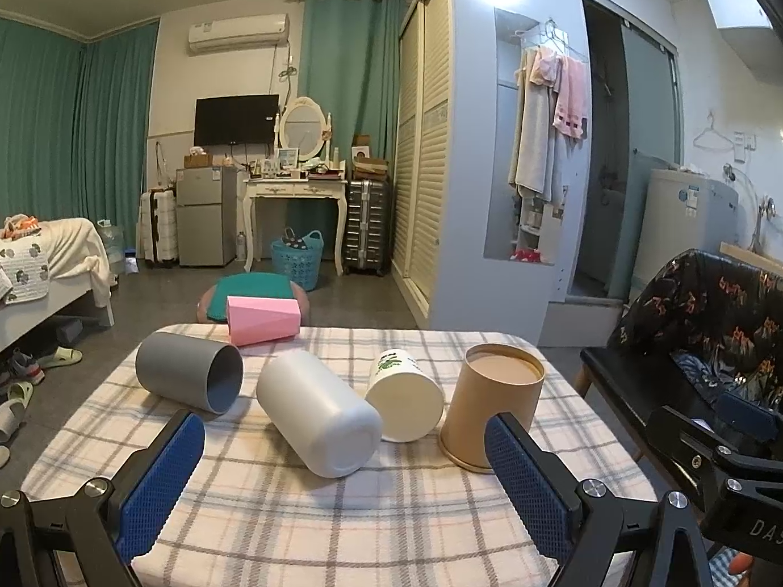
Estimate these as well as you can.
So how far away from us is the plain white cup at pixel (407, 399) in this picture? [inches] 11.5 inches
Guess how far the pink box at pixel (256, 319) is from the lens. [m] 0.451 metres
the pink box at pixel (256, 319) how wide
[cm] 5.9 centimetres
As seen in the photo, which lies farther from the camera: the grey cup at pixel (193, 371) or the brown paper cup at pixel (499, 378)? the grey cup
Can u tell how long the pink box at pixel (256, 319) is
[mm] 99 millimetres
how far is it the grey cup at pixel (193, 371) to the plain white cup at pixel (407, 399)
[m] 0.196 metres
